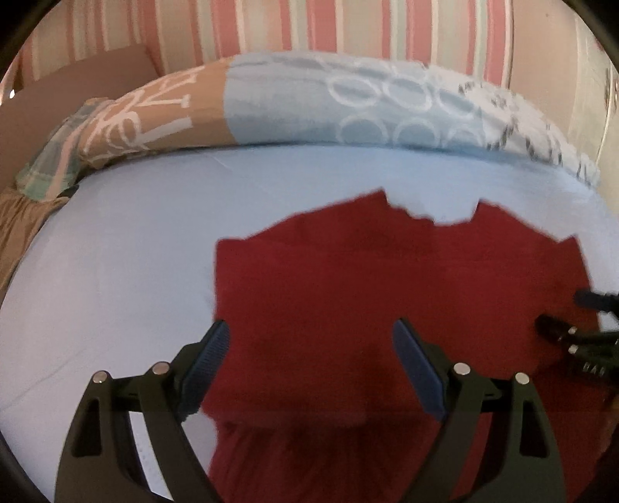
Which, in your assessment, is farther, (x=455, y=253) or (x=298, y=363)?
(x=455, y=253)

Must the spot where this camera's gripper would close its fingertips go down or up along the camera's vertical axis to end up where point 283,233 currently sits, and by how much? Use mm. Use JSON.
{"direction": "up", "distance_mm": 55}

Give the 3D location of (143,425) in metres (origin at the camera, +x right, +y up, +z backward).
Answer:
(-0.125, -0.128, -0.111)

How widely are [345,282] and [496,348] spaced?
0.136 m

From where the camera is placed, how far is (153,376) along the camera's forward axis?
6.1cm

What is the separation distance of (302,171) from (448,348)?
0.933 feet

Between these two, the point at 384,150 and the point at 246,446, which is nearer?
the point at 246,446

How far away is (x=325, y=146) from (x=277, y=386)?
377 mm

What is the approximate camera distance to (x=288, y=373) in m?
0.137

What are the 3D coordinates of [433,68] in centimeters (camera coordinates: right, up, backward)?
(36.1, 54.3, -46.7)

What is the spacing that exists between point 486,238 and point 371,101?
286mm

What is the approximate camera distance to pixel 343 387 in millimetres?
128

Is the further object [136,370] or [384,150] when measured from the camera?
[384,150]

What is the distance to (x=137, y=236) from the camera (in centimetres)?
25.5

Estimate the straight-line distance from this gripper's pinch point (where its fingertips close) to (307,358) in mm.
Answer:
35

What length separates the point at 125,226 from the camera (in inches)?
10.77

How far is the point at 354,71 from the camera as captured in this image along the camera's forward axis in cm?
33.8

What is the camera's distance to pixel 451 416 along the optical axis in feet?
0.153

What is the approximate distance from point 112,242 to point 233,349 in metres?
0.261

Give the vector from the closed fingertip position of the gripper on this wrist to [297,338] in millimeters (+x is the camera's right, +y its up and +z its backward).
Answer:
(-8, -22, -23)

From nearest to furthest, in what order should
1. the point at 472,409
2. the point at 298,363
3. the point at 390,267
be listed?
the point at 472,409
the point at 298,363
the point at 390,267

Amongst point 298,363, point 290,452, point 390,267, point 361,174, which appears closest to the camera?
point 290,452

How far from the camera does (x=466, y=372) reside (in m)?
0.064

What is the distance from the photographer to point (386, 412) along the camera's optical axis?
0.113 m

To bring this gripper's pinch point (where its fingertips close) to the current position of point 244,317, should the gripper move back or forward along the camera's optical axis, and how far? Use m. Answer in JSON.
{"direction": "forward", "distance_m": 0.035}

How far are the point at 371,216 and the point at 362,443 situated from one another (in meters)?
0.195

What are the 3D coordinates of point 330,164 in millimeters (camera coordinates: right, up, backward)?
(31, 133, -338)
